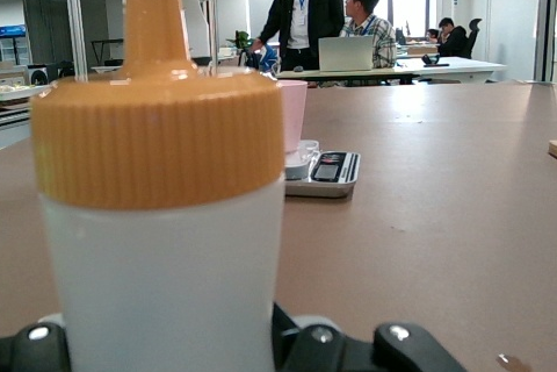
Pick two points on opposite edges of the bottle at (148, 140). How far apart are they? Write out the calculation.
Actual size ≈ 5.0 cm
Endpoints: (33, 140), (282, 140)
Size in the image = 282 − 33 = 249 px
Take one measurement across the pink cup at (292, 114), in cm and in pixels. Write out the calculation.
Actual size ≈ 8.5 cm
Endpoints: (292, 80), (292, 150)
Size in the image = 150 − 80 = 70 px
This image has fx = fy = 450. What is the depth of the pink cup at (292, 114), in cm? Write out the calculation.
Distance from the camera = focal length × actual size ÷ size in the image = 450 × 8.5 ÷ 70 = 54.6 cm
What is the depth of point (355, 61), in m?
2.694
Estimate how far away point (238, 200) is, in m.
0.085
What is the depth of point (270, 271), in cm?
10.0
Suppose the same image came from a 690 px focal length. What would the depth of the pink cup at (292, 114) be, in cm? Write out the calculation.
Distance from the camera = focal length × actual size ÷ size in the image = 690 × 8.5 ÷ 70 = 83.8 cm
